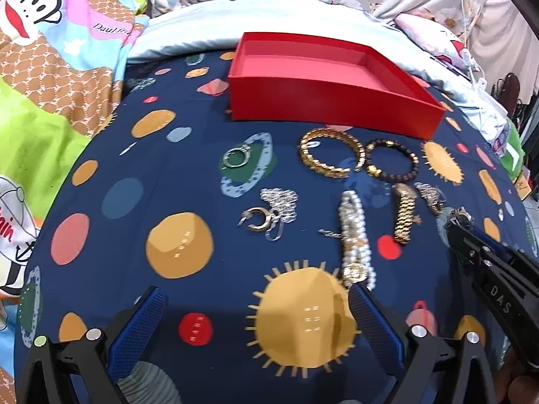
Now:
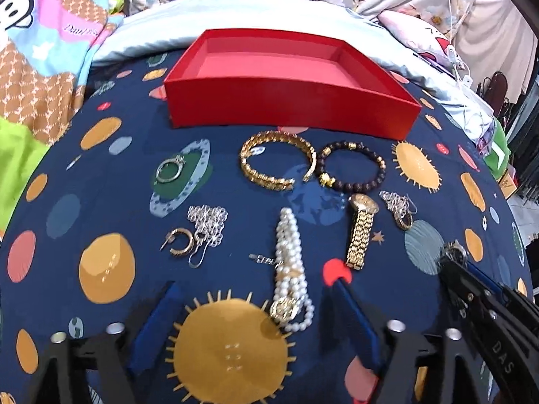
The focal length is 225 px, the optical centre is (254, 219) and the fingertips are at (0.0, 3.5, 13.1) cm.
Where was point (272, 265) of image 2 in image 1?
[339, 238]
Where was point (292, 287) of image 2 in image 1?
[359, 254]
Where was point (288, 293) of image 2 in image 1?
[356, 260]
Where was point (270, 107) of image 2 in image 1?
[319, 106]
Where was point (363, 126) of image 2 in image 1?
[396, 126]
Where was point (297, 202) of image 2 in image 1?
[352, 187]
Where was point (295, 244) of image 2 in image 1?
[360, 219]
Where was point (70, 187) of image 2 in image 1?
[127, 171]
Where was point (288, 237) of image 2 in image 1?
[353, 213]
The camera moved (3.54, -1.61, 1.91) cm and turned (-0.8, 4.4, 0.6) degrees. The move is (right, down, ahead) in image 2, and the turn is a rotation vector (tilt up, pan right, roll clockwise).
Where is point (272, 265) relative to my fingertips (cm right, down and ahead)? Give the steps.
In image 1: (339, 238)
Lens distortion: too large to triangulate
Depth ≈ 12.9 cm
Right of the camera = (x - centre x) × depth / focal length = (272 - 254) × 12.9 / 225 = 1.0 cm
Down from the camera = (y - centre y) × depth / focal length = (265 - 219) × 12.9 / 225 = 2.6 cm
From the fingertips = (right, down, depth) - fingertips = (1.0, 2.6, 12.9) - (0.0, 3.5, 13.1) = (1.0, -0.9, -0.2) cm
Would the fingertips close on that exact spot? yes
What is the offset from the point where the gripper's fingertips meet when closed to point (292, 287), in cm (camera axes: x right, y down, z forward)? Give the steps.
In image 1: (359, 254)
Lens distortion: too large to triangulate
Depth ≈ 11.3 cm
Right of the camera = (x - centre x) × depth / focal length = (292 - 254) × 11.3 / 225 = 1.9 cm
Down from the camera = (y - centre y) × depth / focal length = (287 - 219) × 11.3 / 225 = 3.4 cm
From the fingertips = (right, down, depth) - fingertips = (1.9, 3.4, 11.3) - (0.0, 3.5, 13.1) = (1.9, -0.1, -1.8) cm
Would the fingertips close on that exact spot? yes
